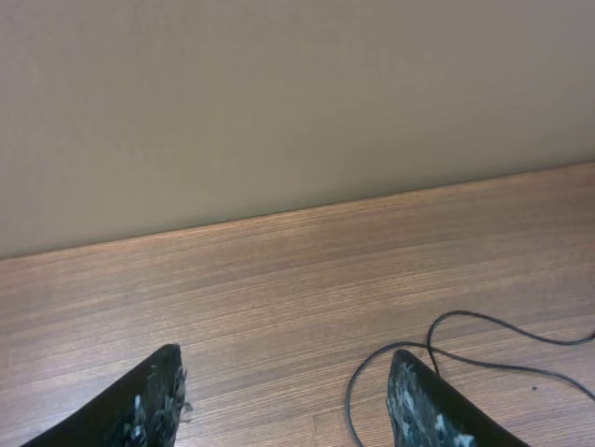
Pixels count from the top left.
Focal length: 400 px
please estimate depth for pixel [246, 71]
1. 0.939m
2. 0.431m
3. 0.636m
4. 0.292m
2. 0.431m
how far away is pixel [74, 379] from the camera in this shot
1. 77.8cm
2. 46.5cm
2. 46.5cm
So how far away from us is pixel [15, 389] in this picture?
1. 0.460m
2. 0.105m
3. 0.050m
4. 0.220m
1. 0.460m
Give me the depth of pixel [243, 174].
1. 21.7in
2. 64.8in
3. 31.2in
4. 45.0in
1. 21.7in
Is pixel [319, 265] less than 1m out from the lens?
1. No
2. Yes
2. Yes
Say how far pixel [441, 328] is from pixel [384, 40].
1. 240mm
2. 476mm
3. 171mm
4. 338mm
4. 338mm
